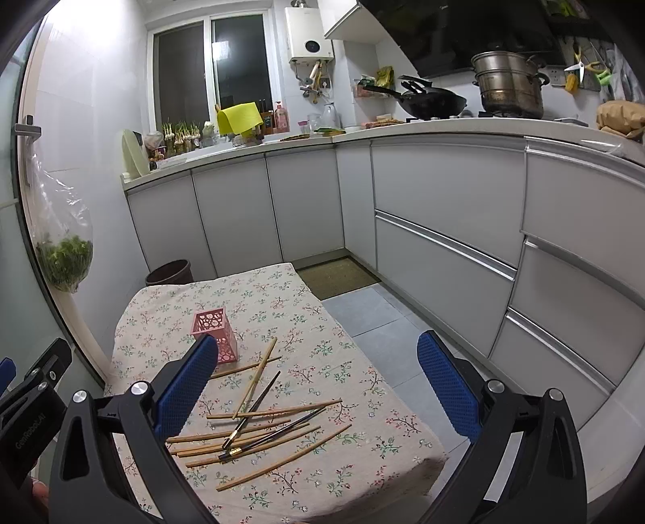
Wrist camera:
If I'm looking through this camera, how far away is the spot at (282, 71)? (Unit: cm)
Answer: I'd estimate 141.8 centimetres.
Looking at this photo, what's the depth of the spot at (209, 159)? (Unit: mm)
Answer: Maybe 1065 millimetres.
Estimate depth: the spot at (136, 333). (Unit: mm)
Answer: Close to 560 millimetres.
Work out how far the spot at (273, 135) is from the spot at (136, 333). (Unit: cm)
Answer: Around 154.2 centimetres.
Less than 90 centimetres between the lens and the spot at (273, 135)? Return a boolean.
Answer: False
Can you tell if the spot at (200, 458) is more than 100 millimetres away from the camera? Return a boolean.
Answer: True
